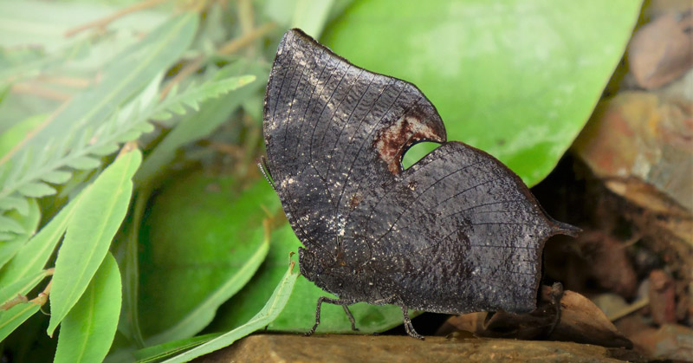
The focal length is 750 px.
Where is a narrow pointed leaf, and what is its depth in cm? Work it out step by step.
Location: (91, 234)
Edge pixels: (48, 331), (131, 151)
Span in the image = sqrt((131 - 48)^2 + (331 - 151)^2) = 198 px
True span ≈ 2.7 cm
Distance from the camera = focal length * true span / span in the image = 750 * 2.7 / 198 = 10.2 cm
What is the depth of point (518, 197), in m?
0.091
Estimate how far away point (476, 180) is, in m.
0.092
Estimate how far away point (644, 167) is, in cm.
12.0
